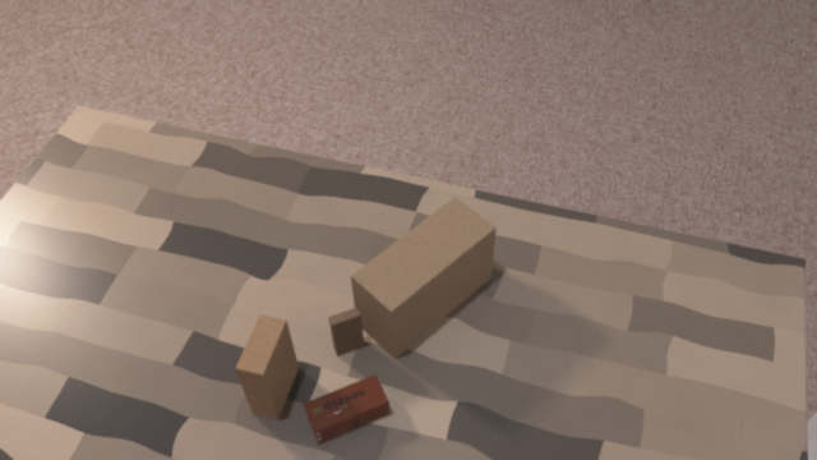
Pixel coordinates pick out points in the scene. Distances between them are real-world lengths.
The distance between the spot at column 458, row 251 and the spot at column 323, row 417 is 188 mm.
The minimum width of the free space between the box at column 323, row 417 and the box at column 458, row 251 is 32 mm.
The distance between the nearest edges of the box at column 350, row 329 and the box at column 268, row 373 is 37 mm.
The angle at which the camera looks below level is 51 degrees.
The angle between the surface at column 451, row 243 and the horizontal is 0 degrees.
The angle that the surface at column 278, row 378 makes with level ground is 90 degrees.
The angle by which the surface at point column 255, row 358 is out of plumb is 90 degrees.
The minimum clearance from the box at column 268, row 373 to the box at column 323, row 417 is 23 mm.
